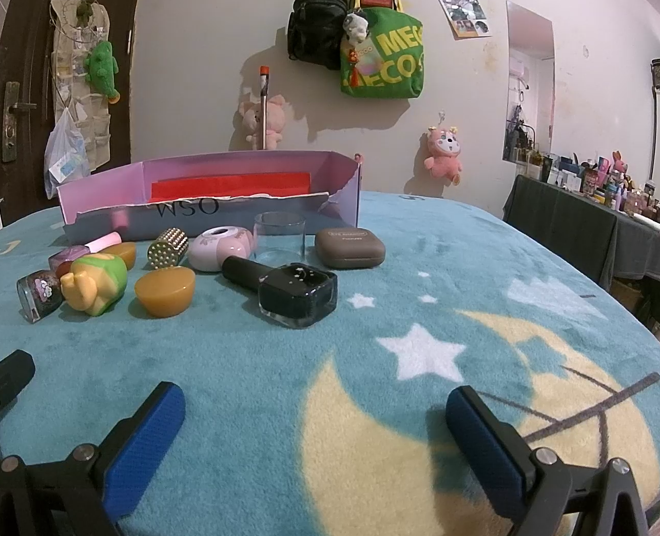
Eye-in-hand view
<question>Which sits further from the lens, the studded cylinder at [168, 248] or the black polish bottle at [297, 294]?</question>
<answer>The studded cylinder.</answer>
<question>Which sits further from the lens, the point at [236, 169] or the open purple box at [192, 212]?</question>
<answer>The point at [236, 169].</answer>
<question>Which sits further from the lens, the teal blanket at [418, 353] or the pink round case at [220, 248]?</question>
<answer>The pink round case.</answer>
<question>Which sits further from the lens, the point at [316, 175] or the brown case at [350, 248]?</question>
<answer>The point at [316, 175].</answer>
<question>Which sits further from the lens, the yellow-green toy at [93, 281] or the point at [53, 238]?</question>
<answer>The point at [53, 238].</answer>
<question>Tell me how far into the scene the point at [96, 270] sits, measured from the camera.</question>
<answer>5.8 in.</answer>
